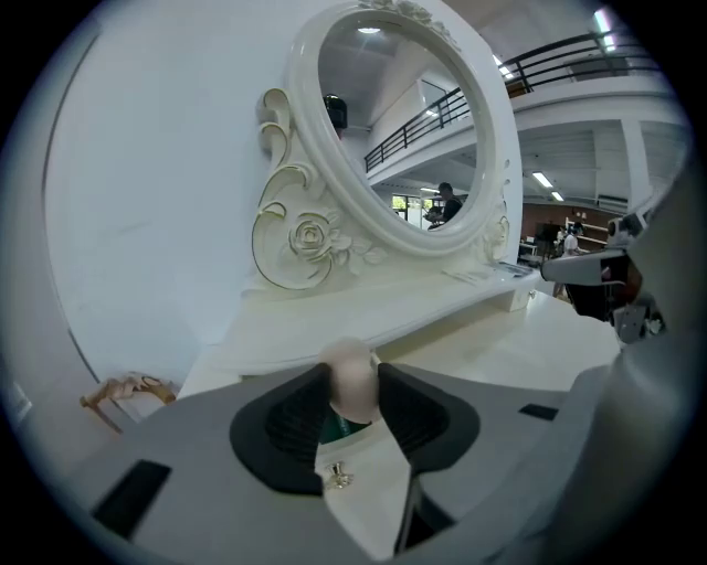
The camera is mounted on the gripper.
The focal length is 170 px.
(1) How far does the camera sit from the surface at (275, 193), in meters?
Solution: 0.202
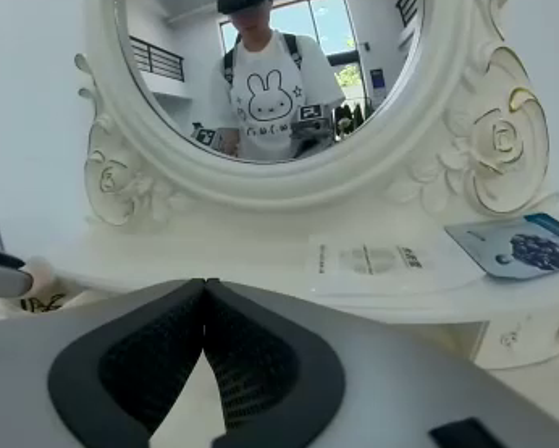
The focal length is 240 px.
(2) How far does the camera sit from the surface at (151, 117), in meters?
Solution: 0.281
